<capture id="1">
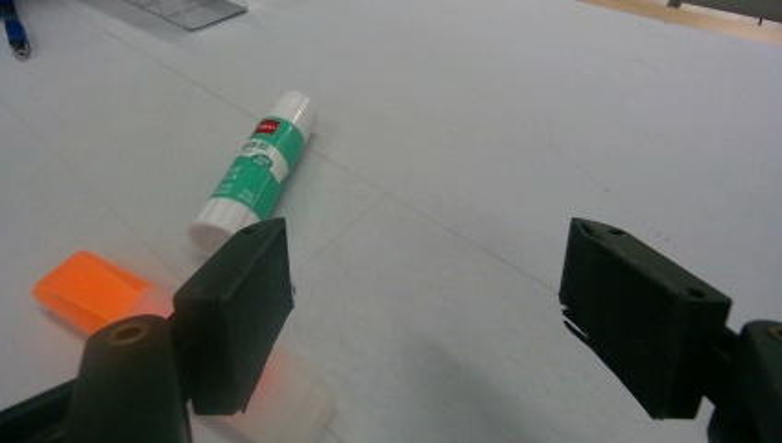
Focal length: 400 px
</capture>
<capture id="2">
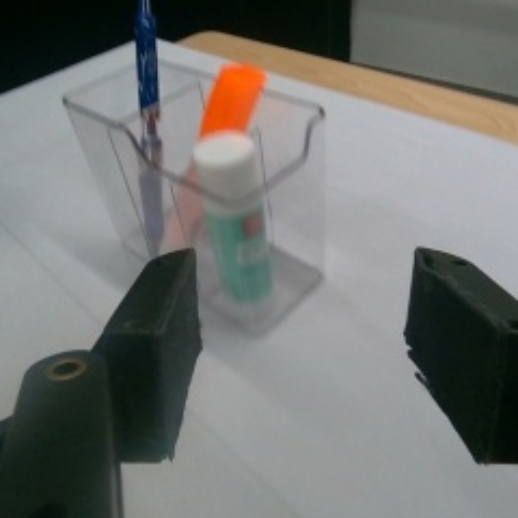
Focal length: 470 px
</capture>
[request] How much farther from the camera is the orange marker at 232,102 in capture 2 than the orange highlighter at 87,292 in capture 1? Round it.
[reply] 7 centimetres
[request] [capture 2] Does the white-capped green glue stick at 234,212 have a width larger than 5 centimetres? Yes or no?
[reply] no
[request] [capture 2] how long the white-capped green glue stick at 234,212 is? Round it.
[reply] roughly 8 centimetres
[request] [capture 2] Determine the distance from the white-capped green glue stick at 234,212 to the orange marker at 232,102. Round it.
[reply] roughly 6 centimetres
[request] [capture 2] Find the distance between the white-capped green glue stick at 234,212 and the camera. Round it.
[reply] roughly 18 centimetres
